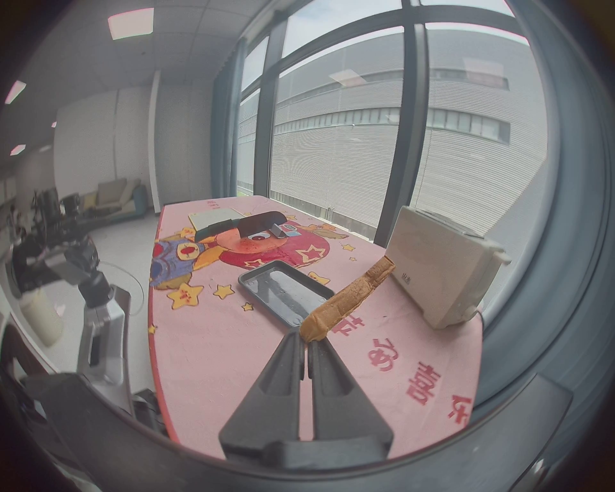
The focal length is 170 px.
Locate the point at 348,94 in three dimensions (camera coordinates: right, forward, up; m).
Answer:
(0.254, 0.788, 0.939)

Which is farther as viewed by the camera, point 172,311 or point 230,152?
point 230,152

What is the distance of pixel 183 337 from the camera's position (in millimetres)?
173

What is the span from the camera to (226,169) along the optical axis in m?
2.01

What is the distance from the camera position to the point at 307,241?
493 mm

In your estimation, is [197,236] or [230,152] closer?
[197,236]

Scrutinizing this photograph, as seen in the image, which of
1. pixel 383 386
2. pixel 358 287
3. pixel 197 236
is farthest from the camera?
pixel 197 236

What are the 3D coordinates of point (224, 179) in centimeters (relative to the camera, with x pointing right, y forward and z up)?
(-116.0, 208.8, 92.5)

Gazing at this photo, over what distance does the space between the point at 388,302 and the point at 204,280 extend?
34.9cm

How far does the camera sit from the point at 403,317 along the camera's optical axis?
0.834ft

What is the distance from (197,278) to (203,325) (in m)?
0.12

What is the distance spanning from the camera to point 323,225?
2.108 feet

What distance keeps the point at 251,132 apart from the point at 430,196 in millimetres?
2225

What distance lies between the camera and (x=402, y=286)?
0.32 metres

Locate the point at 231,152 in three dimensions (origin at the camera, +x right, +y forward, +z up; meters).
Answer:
(-1.022, 1.926, 1.242)

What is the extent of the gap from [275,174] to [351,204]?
1.02 meters

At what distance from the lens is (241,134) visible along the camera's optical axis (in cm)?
211.0

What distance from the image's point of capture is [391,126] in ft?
2.21

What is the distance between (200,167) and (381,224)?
3799 millimetres

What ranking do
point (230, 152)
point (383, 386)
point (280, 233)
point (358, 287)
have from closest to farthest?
point (358, 287), point (383, 386), point (280, 233), point (230, 152)

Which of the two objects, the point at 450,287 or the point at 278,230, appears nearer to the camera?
the point at 450,287

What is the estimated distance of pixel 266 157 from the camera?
161.9 centimetres

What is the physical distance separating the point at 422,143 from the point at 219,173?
2.41 m
